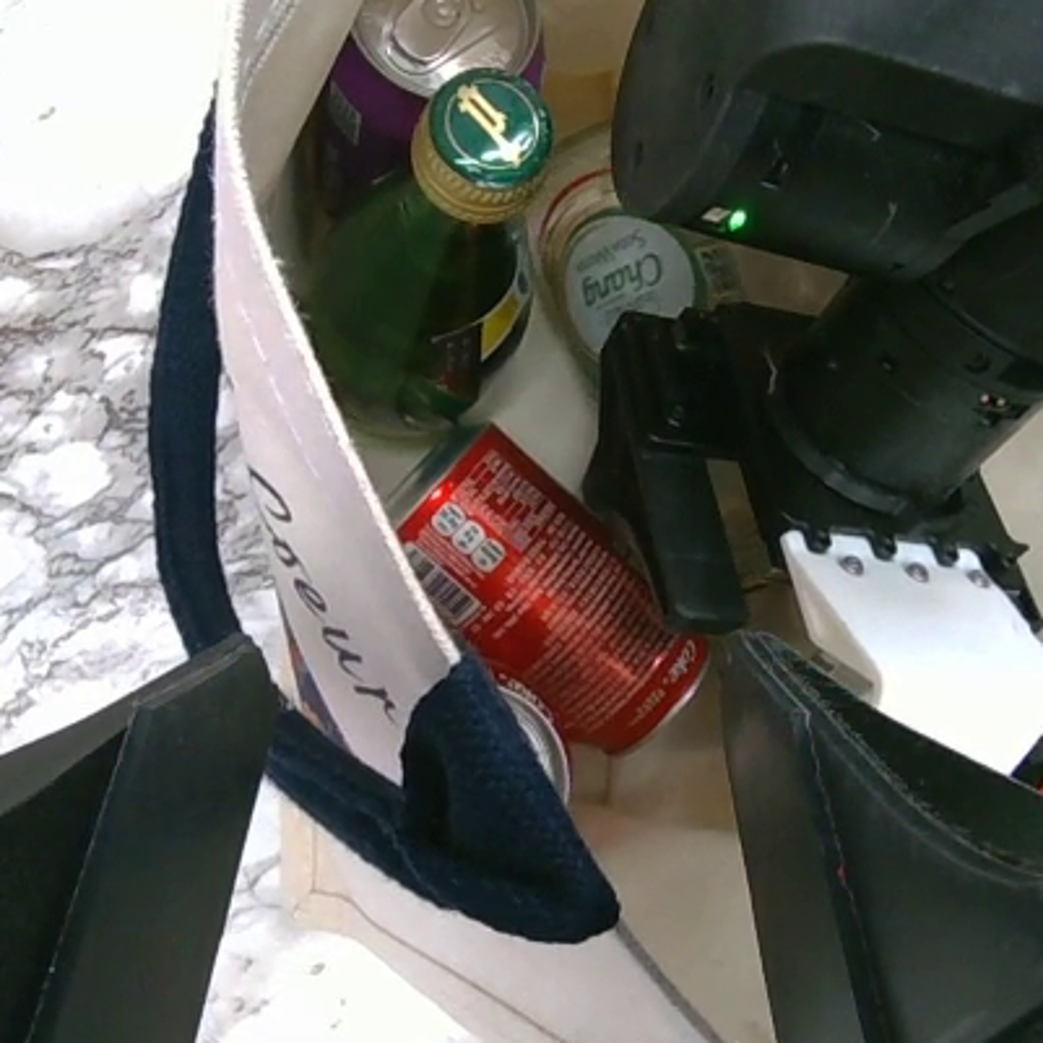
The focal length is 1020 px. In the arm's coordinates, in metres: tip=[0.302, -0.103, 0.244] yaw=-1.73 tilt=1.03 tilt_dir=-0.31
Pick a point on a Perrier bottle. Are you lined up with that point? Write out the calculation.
Perrier bottle: pixel (414, 305)
Going straight down, the gripper lands at: (371, 664)
Offset right in the image ≈ -0.001 m
Offset up in the image ≈ 0.087 m
Image right, in the arm's axes = (cos(yaw), sin(yaw)) = (cos(-1.73), sin(-1.73)) = (-0.159, -0.987)
Image up, in the arm's axes = (-sin(yaw), cos(yaw)) = (0.987, -0.159)
Move = offset right · image right + offset up · image up = -0.001 · (-0.159, -0.987) + 0.087 · (0.987, -0.159) = (0.086, -0.013) m
Target = tip + move = (0.302, -0.103) + (0.086, -0.013) = (0.388, -0.116) m
Length of the move = √(0.086² + (-0.013)²) = 0.087 m
Lined up (within 0.02 m)? 0.087 ≥ 0.02, so no
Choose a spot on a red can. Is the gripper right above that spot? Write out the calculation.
Red can: pixel (513, 560)
Going straight down, the gripper lands at: (371, 664)
Offset right in the image ≈ 0.036 m
Offset up in the image ≈ 0.030 m
Image right, in the arm's axes = (cos(yaw), sin(yaw)) = (cos(-1.73), sin(-1.73)) = (-0.159, -0.987)
Image up, in the arm's axes = (-sin(yaw), cos(yaw)) = (0.987, -0.159)
Move = offset right · image right + offset up · image up = 0.036 · (-0.159, -0.987) + 0.030 · (0.987, -0.159) = (0.024, -0.040) m
Target = tip + move = (0.302, -0.103) + (0.024, -0.040) = (0.326, -0.143) m
Length of the move = √(0.024² + (-0.040)²) = 0.047 m
Lined up (within 0.02 m)? 0.047 ≥ 0.02, so no
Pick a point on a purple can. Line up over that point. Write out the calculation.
Purple can: pixel (448, 6)
Going straight down, the gripper lands at: (371, 664)
Offset right in the image ≈ 0.009 m
Offset up in the image ≈ 0.177 m
Image right, in the arm's axes = (cos(yaw), sin(yaw)) = (cos(-1.73), sin(-1.73)) = (-0.159, -0.987)
Image up, in the arm's axes = (-sin(yaw), cos(yaw)) = (0.987, -0.159)
Move = offset right · image right + offset up · image up = 0.009 · (-0.159, -0.987) + 0.177 · (0.987, -0.159) = (0.173, -0.037) m
Target = tip + move = (0.302, -0.103) + (0.173, -0.037) = (0.475, -0.140) m
Length of the move = √(0.173² + (-0.037)²) = 0.177 m
Lined up to begin with (within 0.02 m)? 0.177 ≥ 0.02, so no
